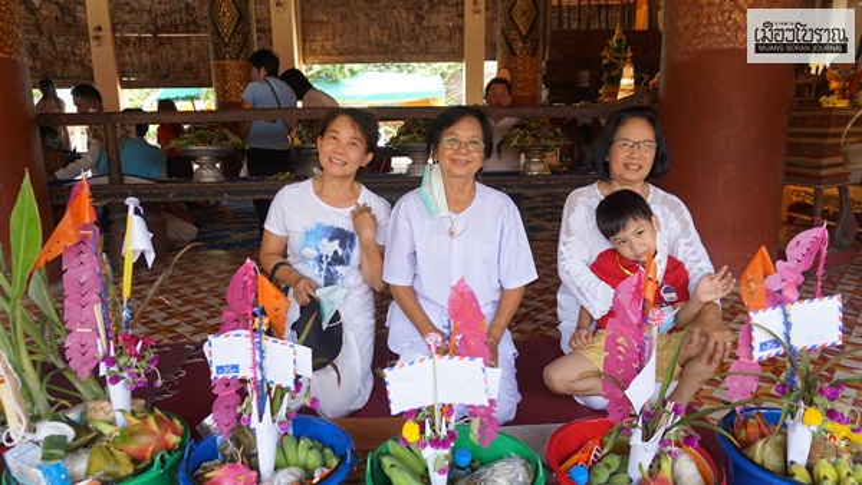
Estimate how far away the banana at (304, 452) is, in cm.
131.1
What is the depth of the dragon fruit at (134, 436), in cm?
130.4
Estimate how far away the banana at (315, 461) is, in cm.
130.1
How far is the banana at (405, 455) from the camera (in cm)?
126.0
